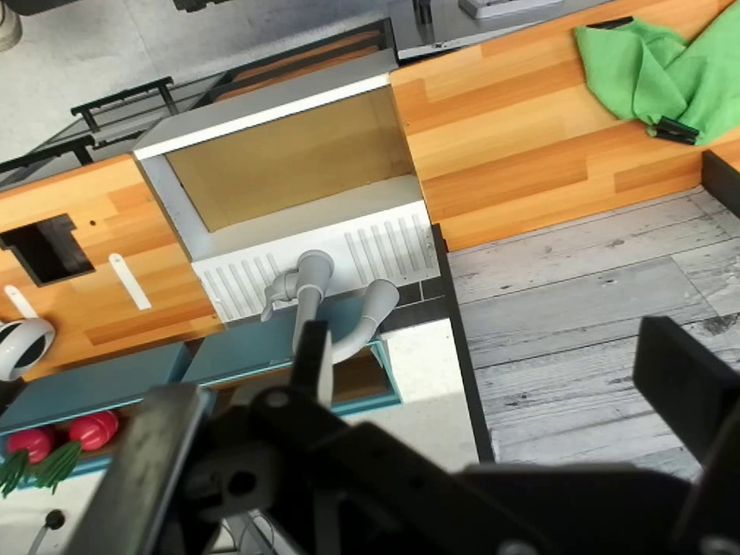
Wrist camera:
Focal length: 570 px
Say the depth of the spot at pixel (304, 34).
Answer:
approximately 117.4 cm
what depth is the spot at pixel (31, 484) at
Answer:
approximately 78.3 cm
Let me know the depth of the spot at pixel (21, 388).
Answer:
approximately 89.5 cm
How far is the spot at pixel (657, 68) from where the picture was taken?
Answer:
approximately 61.7 cm
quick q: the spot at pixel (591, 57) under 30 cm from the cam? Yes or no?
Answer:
no
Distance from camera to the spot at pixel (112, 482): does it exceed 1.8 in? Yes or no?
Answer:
yes
